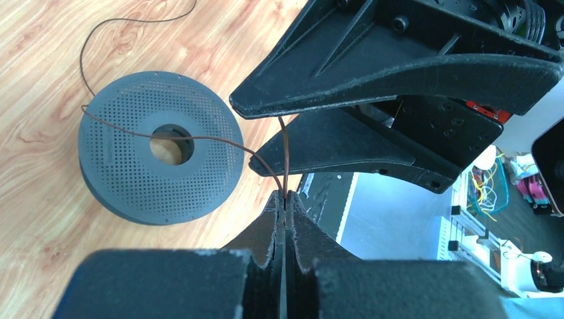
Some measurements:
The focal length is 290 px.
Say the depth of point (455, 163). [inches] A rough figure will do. Point (455, 163) sits about 7 inches away.
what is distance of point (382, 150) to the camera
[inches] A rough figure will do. 7 inches.
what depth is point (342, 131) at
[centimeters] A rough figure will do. I'd estimate 18 centimeters.
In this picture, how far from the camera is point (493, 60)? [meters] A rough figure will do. Close to 0.10 meters.
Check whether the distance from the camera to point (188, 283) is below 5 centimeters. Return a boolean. True
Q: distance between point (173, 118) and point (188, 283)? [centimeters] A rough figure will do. Straight line: 37 centimeters.
